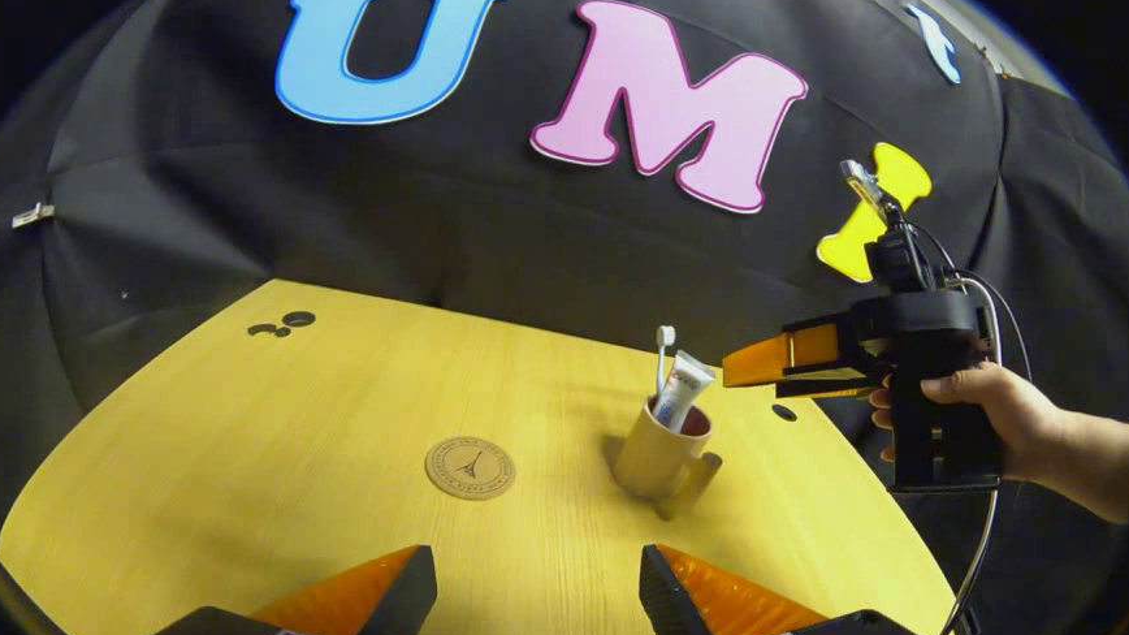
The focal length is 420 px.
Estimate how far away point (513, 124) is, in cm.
46.2
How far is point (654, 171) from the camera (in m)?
0.508
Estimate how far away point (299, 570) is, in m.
0.232
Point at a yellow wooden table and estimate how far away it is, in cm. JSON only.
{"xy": [259, 478], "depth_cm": 29.0}
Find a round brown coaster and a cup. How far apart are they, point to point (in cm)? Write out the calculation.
Round brown coaster: pixel (470, 467), depth: about 38.3 cm
Cup: pixel (661, 458), depth: about 38.3 cm
Offset in the image plane: about 18.4 cm
Depth offset = 38.3 - 38.3 = 0.0 cm
Total distance = sqrt(offset in the image plane^2 + depth offset^2) = sqrt(18.4^2 + 0.0^2) = 18.4 cm
